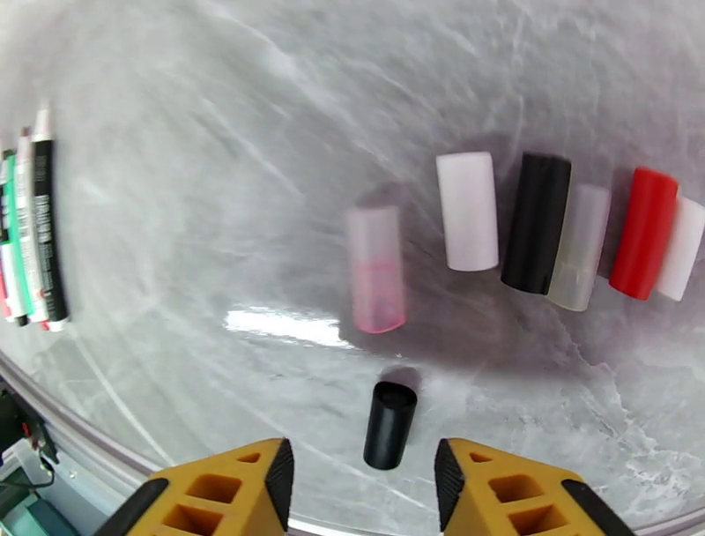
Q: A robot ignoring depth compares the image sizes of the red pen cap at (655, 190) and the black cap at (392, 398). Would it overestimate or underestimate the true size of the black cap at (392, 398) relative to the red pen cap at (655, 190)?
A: Underestimate.
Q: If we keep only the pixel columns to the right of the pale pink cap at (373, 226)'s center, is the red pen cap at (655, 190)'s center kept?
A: Yes.
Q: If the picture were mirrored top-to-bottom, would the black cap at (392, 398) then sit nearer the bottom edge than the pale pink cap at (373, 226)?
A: No.
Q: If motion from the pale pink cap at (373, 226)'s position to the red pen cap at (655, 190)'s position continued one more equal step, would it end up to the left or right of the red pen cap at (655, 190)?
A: Right.
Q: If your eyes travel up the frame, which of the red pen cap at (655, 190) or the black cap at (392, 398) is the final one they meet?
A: The red pen cap.
